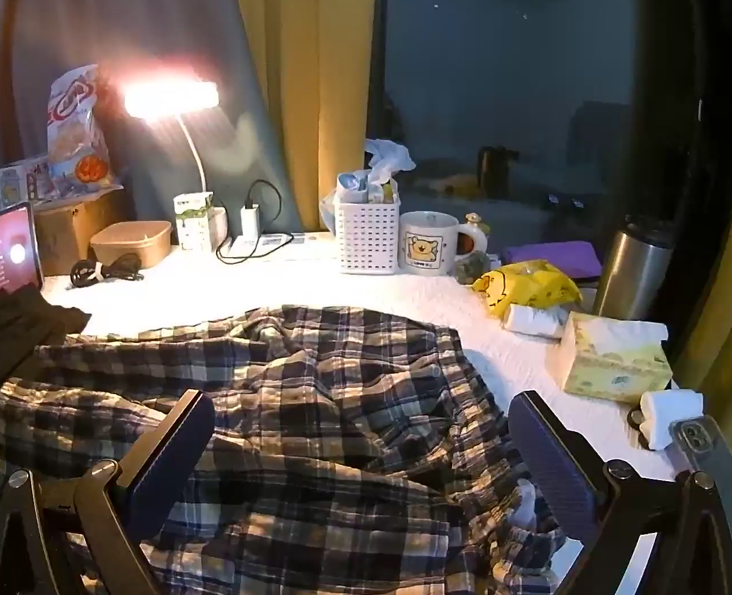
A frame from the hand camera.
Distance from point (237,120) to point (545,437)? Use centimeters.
57.3 centimeters
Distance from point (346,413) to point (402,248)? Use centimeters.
32.4 centimeters
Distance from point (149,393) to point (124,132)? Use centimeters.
54.7 centimeters
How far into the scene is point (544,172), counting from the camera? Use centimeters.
Estimated at 68.5 centimeters.
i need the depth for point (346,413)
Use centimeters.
Its depth is about 28.9 centimeters.
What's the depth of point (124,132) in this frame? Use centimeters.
About 52.0 centimeters.
